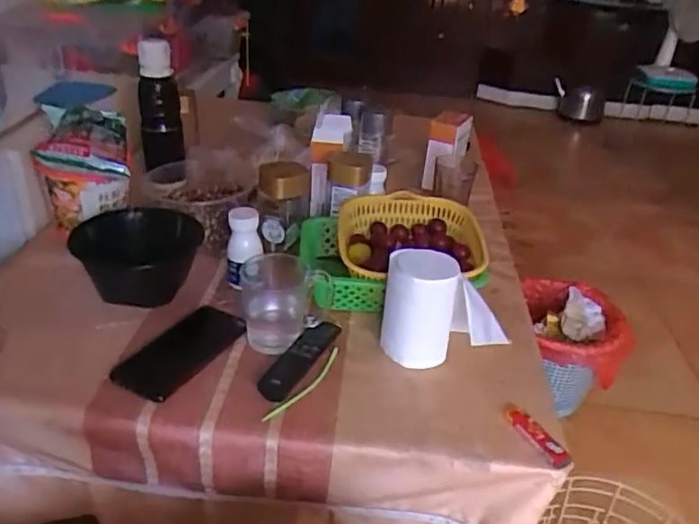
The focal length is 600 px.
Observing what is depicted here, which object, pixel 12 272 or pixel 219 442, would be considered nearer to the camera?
pixel 219 442

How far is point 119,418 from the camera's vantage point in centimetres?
61.7

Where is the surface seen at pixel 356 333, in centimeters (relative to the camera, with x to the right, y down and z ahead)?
(0.9, 9.1, 76.4)

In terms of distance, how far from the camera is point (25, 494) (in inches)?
26.74

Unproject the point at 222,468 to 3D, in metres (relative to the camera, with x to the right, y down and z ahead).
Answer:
(-0.133, 0.217, 0.628)

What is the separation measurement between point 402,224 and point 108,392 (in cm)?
47.3

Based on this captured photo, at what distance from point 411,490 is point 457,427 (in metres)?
0.081

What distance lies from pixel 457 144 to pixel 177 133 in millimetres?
510

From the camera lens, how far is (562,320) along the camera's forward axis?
1192 mm

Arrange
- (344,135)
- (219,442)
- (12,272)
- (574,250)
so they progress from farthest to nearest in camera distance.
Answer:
(574,250) > (344,135) > (12,272) > (219,442)

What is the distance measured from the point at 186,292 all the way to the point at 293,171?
0.734 feet

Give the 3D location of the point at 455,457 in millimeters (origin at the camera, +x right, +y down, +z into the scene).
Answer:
(106, 196, 600)

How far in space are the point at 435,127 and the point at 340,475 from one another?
0.844 meters

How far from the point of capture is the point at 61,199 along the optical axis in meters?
0.873

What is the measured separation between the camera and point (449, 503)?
2.063 ft

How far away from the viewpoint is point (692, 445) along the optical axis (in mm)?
1203

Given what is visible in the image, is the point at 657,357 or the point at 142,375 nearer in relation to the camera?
the point at 142,375

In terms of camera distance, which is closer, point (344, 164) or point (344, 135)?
point (344, 164)

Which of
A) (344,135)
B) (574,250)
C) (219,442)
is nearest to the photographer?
(219,442)

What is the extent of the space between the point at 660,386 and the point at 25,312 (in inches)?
48.30

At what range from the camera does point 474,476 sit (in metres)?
0.608

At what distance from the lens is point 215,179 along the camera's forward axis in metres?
1.043

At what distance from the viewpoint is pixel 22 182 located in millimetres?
982
